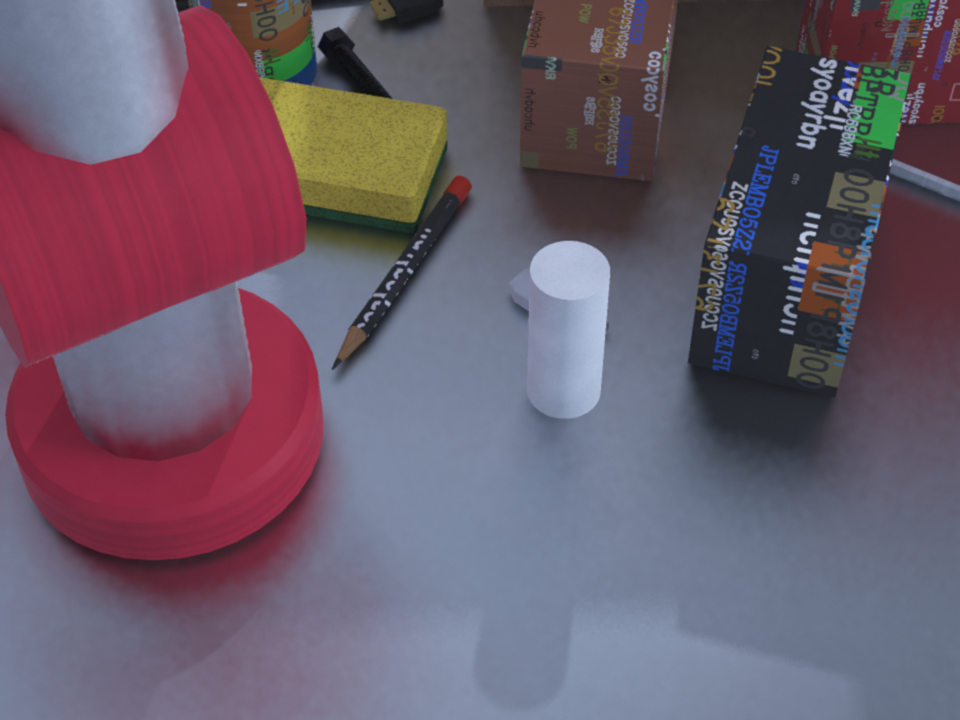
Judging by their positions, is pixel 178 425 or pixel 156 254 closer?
pixel 156 254

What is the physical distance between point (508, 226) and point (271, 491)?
0.198 m

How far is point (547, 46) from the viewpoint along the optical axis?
0.784 metres

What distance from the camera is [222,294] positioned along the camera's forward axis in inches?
25.18

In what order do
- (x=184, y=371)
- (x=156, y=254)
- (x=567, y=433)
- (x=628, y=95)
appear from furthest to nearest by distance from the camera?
(x=628, y=95) → (x=567, y=433) → (x=184, y=371) → (x=156, y=254)

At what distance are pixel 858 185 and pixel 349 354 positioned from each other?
0.768 feet

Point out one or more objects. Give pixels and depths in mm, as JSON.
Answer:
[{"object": "cylinder", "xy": [567, 328], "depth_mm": 688}, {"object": "sponge", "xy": [361, 153], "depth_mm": 803}]

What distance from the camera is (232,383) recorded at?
67.4cm

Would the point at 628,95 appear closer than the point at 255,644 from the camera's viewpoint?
No

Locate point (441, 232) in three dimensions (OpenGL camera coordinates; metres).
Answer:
(-0.018, 0.061, -0.807)

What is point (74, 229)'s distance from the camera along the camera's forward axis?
56.1 cm

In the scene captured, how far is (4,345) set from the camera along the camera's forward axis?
2.505ft

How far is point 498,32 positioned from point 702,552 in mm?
341

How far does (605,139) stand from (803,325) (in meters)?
0.155

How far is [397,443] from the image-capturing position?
72.7 cm

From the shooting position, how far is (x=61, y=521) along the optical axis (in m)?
0.685

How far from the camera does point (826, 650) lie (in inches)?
26.03

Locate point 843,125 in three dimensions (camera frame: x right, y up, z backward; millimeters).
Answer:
(160, 103, -739)
